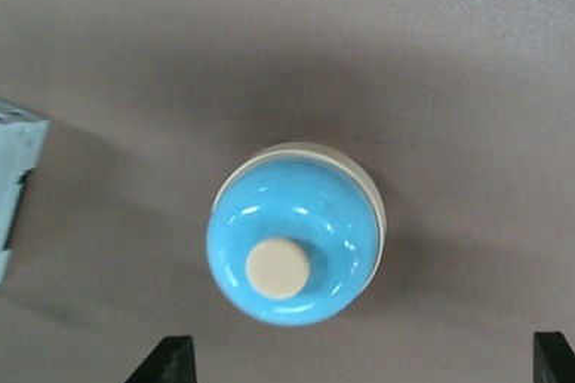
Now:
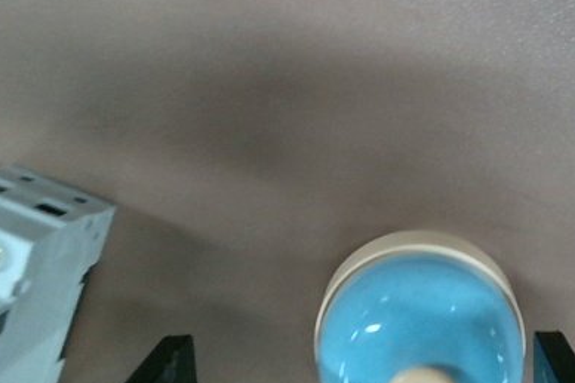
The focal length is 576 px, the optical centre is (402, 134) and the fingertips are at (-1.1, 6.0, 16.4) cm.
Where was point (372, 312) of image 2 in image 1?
[251, 198]
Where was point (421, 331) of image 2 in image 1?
[285, 212]
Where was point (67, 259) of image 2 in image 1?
[2, 157]
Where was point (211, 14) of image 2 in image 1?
out of view
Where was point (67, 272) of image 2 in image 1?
[3, 170]
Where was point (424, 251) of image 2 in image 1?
[302, 156]
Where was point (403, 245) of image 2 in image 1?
[287, 152]
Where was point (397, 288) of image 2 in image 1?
[274, 182]
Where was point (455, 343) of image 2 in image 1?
[312, 225]
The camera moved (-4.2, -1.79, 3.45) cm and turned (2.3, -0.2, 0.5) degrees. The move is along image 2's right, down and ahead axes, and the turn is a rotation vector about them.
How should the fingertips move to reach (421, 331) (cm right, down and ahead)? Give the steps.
Same point in image 1: (285, 212)
Lens distortion: small
Without the rotation = (285, 212) rotated by (-2.3, 0.2, -0.5) degrees = (287, 237)
Shift in x = 287 - 421 = -134 px
Pixels from centre = 287 - 402 = -115 px
Depth = (focal length × move right - pixels from centre × move ahead) / shift = (576 × (-4.2) - (-115) × 3.45) / (-134) = (-2419.2 - (-396.75)) / (-134) = -2022.45 / (-134) = 15.1 cm
Right of the camera = (x - centre x) × depth / focal length = (421 - 402) × 15.1 / 576 = 0.5 cm
Down from the camera = (y - centre y) × depth / focal length = (331 - 134) × 15.1 / 576 = 5.2 cm
Offset = (right, down, depth) - fingertips = (0.5, 5.2, 15.1) - (-1.1, 6.0, 16.4) = (1.6, -0.8, -1.3) cm
Between the fingers? yes
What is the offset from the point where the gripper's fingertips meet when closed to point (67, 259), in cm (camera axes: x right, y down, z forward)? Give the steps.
Same point in image 1: (2, 157)
Lens distortion: small
Without the rotation = (2, 157) rotated by (-2.3, 0.2, -0.5) degrees = (4, 184)
Shift in y = 184 - 259 = -75 px
Pixels from centre = 184 - 134 = 50 px
Depth = (focal length × move down - pixels from centre × move ahead) / shift = (576 × (-1.79) - 50 × 3.45) / (-75) = (-1031.04 - 172.5) / (-75) = -1203.54 / (-75) = 16.0 cm
Right of the camera = (x - centre x) × depth / focal length = (67 - 402) × 16.0 / 576 = -9.3 cm
Down from the camera = (y - centre y) × depth / focal length = (259 - 134) × 16.0 / 576 = 3.5 cm
Offset = (right, down, depth) - fingertips = (-9.3, 3.5, 16.0) - (-1.1, 6.0, 16.4) = (-8.2, -2.5, -0.4) cm
Between the fingers? no
